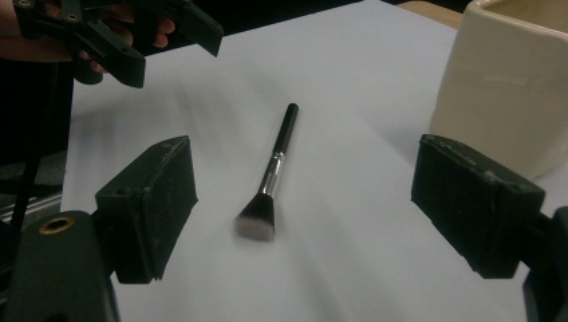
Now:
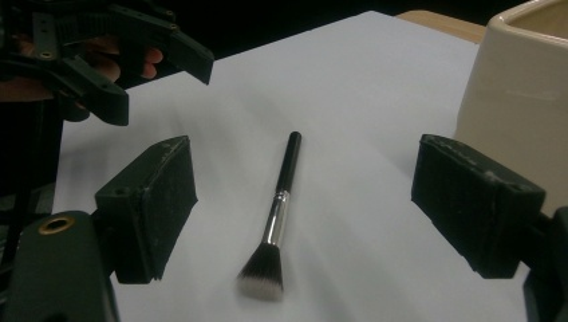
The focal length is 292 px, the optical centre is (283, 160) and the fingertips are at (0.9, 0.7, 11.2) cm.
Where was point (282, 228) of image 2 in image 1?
[276, 184]
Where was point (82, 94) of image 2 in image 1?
[104, 56]
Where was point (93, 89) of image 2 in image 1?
[113, 51]
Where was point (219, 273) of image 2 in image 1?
[219, 218]
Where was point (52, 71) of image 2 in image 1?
[77, 33]
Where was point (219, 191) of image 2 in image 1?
[220, 156]
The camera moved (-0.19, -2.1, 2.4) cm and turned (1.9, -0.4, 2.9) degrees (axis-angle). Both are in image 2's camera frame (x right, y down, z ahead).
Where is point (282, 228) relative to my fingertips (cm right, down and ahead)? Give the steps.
Match in image 1: (276, 184)
Lens distortion: small
With the camera's turn undone = (276, 184) rotated by (-1.9, 0.4, -2.9) degrees = (279, 194)
Shift in y = 194 − 228 = -34 px
Pixels from centre = 194 − 160 = 34 px
Depth = (focal length × move down − pixels from centre × move ahead) ÷ shift = (292 × (-2.1) − 34 × 2.4) ÷ (-34) = (-613.2 − 81.6) ÷ (-34) = -694.8 ÷ (-34) = 20.4 cm
Right of the camera = (x − centre x) × depth ÷ focal length = (282 − 283) × 20.4 ÷ 292 = -0.1 cm
Down from the camera = (y − centre y) × depth ÷ focal length = (228 − 160) × 20.4 ÷ 292 = 4.8 cm
Offset = (right, down, depth) − fingertips = (-0.1, 4.8, 20.4) − (0.9, 0.7, 11.2) = (-1.0, 4.1, 9.2) cm
Would the fingertips close on that exact spot? no
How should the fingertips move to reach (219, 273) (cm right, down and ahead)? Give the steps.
Match in image 1: (219, 218)
Lens distortion: small
With the camera's turn undone = (219, 218) rotated by (-1.9, 0.4, -2.9) degrees = (224, 231)
Shift in y = 231 − 273 = -42 px
Pixels from centre = 231 − 160 = 71 px
Depth = (focal length × move down − pixels from centre × move ahead) ÷ shift = (292 × (-2.1) − 71 × 2.4) ÷ (-42) = (-613.2 − 170.4) ÷ (-42) = -783.6 ÷ (-42) = 18.7 cm
Right of the camera = (x − centre x) × depth ÷ focal length = (219 − 283) × 18.7 ÷ 292 = -4.1 cm
Down from the camera = (y − centre y) × depth ÷ focal length = (273 − 160) × 18.7 ÷ 292 = 7.2 cm
Offset = (right, down, depth) − fingertips = (-4.1, 7.2, 18.7) − (0.9, 0.7, 11.2) = (-5.0, 6.5, 7.5) cm
Would the fingertips close on that exact spot? no
